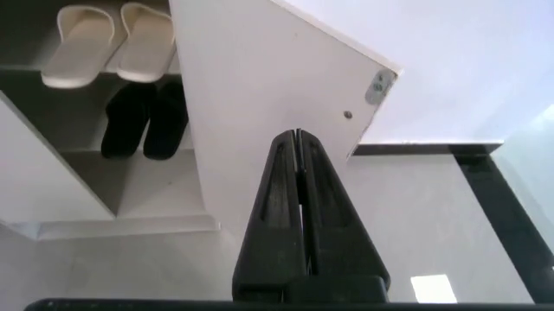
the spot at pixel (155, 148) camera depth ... 675 mm
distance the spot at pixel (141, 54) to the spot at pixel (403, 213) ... 996 mm
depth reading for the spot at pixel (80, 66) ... 432 mm
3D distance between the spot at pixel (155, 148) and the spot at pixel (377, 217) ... 794 mm
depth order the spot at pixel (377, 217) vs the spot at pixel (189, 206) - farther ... the spot at pixel (377, 217)
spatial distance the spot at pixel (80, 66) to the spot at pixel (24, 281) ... 771 mm
